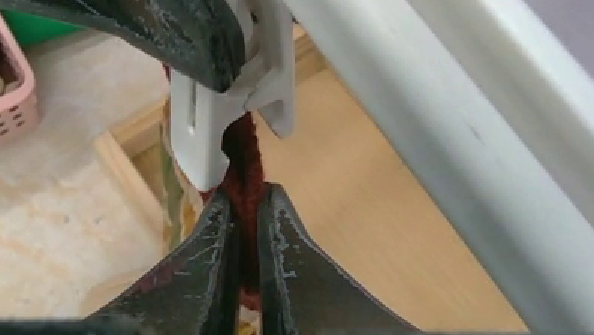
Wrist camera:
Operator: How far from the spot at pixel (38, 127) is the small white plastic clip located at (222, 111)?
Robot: The distance of the small white plastic clip located at (222, 111) from the spot at pixel (38, 127) is about 19.0 in.
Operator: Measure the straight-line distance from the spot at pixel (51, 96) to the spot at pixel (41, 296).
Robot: The actual distance between the spot at pixel (51, 96) and the spot at pixel (41, 296) is close to 6.7 in.
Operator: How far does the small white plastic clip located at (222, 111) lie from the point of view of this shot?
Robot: In this image, the depth of the small white plastic clip located at (222, 111) is roughly 4.2 in.
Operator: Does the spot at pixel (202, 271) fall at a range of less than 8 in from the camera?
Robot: Yes
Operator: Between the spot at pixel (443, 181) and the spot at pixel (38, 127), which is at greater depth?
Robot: Given the spot at pixel (443, 181) and the spot at pixel (38, 127), the farther one from the lens is the spot at pixel (38, 127).
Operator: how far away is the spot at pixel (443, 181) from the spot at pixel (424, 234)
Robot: The actual distance between the spot at pixel (424, 234) and the spot at pixel (443, 181) is close to 20.2 in.
